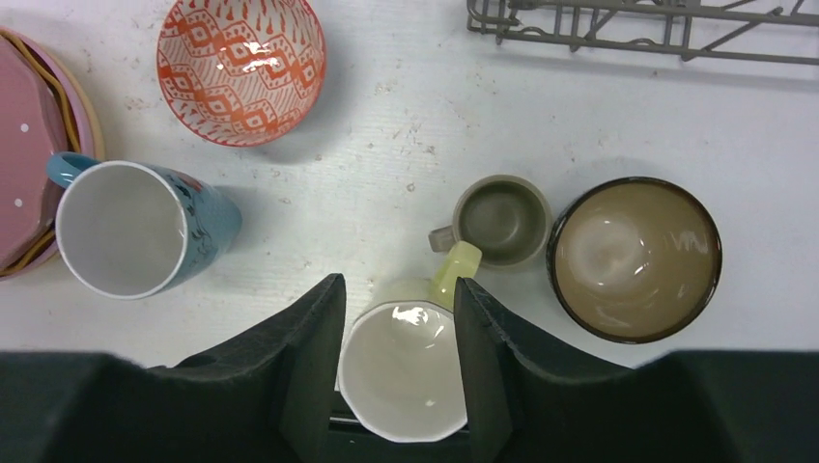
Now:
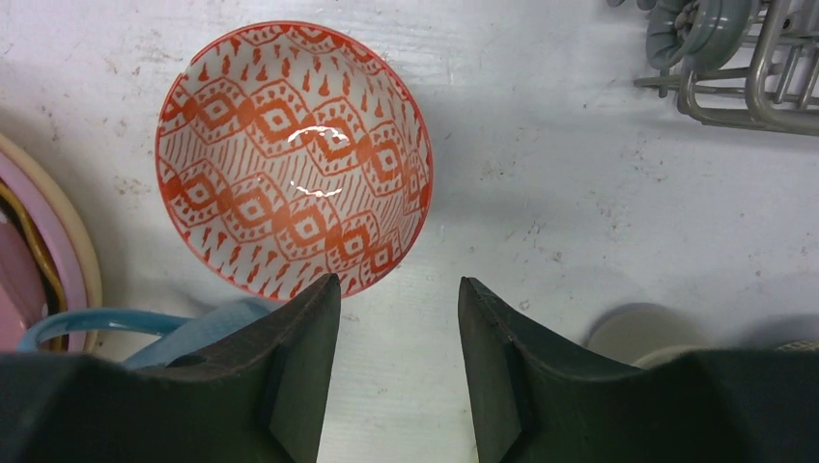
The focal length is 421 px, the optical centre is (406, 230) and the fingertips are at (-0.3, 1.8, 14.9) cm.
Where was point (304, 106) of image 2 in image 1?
[257, 41]
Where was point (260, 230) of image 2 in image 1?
[221, 118]
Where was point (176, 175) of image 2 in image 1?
[168, 65]
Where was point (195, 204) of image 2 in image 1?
[179, 87]
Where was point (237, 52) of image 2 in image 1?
out of view
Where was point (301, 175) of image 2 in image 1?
[253, 89]
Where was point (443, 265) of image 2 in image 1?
[351, 158]
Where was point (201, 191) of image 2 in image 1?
[184, 82]
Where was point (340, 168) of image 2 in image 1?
[279, 84]
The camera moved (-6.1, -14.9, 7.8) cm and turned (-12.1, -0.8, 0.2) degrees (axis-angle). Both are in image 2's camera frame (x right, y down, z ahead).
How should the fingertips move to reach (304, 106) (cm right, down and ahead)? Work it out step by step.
Same point in image 1: (257, 41)
Lens distortion: small
With the camera's turn undone = (257, 41) rotated by (12.1, 0.8, -0.2) degrees = (244, -77)
Parallax in y = -77 - 106 = -183 px
Pixels from centre = -77 - 230 = -307 px
Depth = (focal length × move down - pixels from centre × move ahead) / parallax = (421 × (-14.9) - (-307) × 7.8) / (-183) = (-6272.9 - (-2394.6)) / (-183) = -3878.3 / (-183) = 21.2 cm
Right of the camera = (x - centre x) × depth / focal length = (304 - 406) × 21.2 / 421 = -5.1 cm
Down from the camera = (y - centre y) × depth / focal length = (106 - 230) × 21.2 / 421 = -6.2 cm
Offset = (right, down, depth) - fingertips = (-5.1, -6.2, 21.2) - (-0.3, 1.8, 14.9) = (-4.8, -8.0, 6.3) cm
Between the fingers? no
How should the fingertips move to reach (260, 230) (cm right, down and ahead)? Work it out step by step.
Same point in image 1: (221, 118)
Lens distortion: small
With the camera's turn undone = (221, 118) rotated by (12.1, 0.8, -0.2) degrees = (212, 17)
Parallax in y = 17 - 230 = -213 px
Pixels from centre = 17 - 230 = -213 px
Depth = (focal length × move down - pixels from centre × move ahead) / parallax = (421 × (-14.9) - (-213) × 7.8) / (-213) = (-6272.9 - (-1661.4)) / (-213) = -4611.5 / (-213) = 21.7 cm
Right of the camera = (x - centre x) × depth / focal length = (260 - 406) × 21.7 / 421 = -7.5 cm
Down from the camera = (y - centre y) × depth / focal length = (230 - 230) × 21.7 / 421 = 0.0 cm
Offset = (right, down, depth) - fingertips = (-7.5, 0.0, 21.7) - (-0.3, 1.8, 14.9) = (-7.2, -1.8, 6.8) cm
Between the fingers? no
